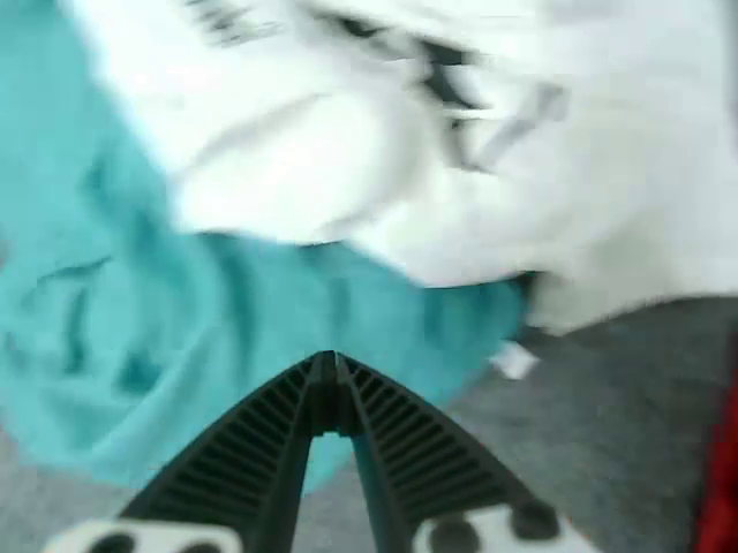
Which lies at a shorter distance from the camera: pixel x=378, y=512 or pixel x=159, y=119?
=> Pixel x=378, y=512
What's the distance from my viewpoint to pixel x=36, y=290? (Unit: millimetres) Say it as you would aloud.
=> Two hundred seventeen millimetres
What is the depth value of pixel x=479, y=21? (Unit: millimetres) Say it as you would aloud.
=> One hundred seventy-nine millimetres
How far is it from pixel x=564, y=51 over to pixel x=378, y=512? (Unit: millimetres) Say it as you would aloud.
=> One hundred seventy millimetres
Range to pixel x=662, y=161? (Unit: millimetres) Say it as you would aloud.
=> One hundred eighty-five millimetres
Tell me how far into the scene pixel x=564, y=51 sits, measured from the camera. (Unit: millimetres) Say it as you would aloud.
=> One hundred eighty-seven millimetres
